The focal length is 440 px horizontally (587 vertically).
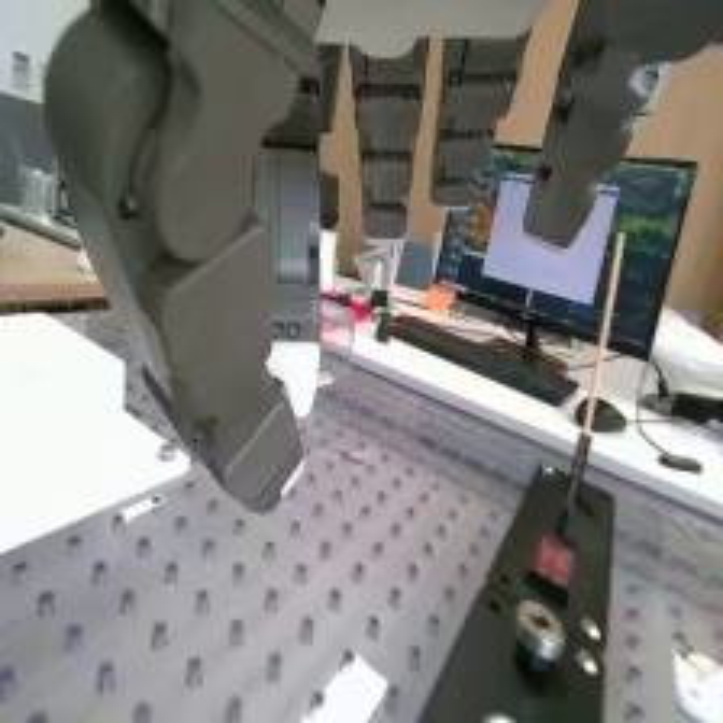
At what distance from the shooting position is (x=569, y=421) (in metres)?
0.807

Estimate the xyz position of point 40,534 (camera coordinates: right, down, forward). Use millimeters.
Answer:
(-179, 72, 240)

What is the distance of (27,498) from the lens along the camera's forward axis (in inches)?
10.25

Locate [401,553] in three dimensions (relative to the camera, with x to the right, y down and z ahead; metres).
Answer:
(0.023, 0.096, 0.291)

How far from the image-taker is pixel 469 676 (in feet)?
0.699

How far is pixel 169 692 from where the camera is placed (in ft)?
0.612

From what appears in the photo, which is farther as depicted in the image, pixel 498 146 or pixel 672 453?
pixel 498 146

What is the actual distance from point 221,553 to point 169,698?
80mm

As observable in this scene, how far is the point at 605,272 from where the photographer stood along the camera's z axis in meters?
1.001

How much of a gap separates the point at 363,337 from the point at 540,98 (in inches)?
89.77

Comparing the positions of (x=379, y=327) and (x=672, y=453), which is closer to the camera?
(x=672, y=453)

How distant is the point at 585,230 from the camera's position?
3.380ft

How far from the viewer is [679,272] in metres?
2.355

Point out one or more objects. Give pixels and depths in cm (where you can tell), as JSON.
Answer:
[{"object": "smaller nut", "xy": [540, 631], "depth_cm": 22.9}, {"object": "white container", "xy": [62, 443]}]

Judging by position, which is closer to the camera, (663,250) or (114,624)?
(114,624)

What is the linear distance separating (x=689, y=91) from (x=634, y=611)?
9.089 ft

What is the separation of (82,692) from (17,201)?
76.67 inches

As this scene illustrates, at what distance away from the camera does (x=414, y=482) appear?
14.59 inches
